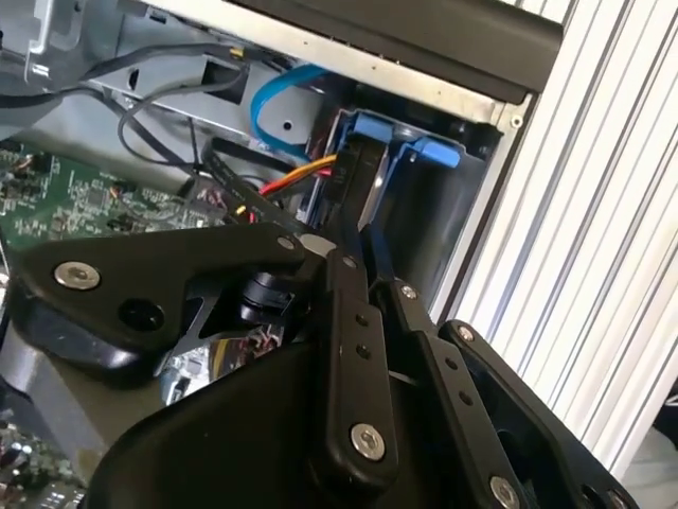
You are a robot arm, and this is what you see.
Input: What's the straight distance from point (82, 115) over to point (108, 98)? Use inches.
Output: roughly 2.1 in
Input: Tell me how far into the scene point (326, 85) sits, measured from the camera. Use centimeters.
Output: roughly 19.1 cm
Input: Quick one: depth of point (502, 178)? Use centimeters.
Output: roughly 17.9 cm
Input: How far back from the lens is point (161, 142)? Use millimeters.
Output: roughly 330 mm
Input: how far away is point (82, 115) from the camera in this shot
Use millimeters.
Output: roughly 327 mm
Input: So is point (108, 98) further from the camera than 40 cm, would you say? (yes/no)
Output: no
